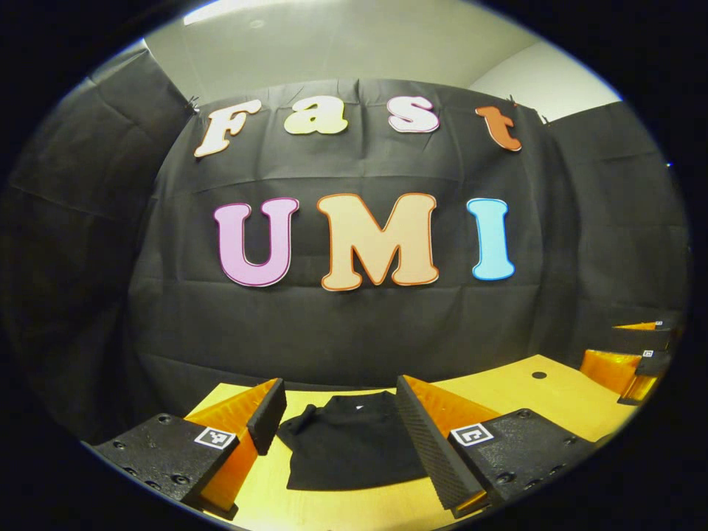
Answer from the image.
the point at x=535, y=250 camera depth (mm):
611
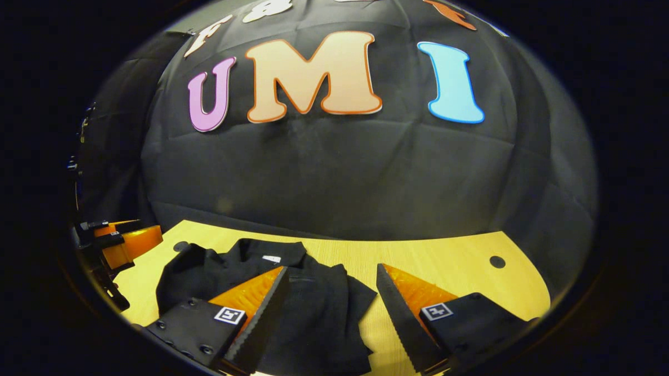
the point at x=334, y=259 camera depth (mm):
345
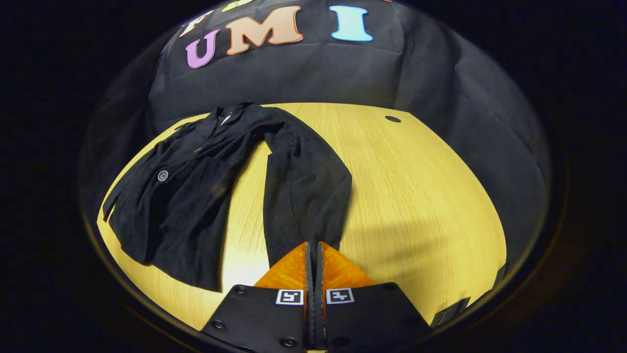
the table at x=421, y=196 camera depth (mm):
184
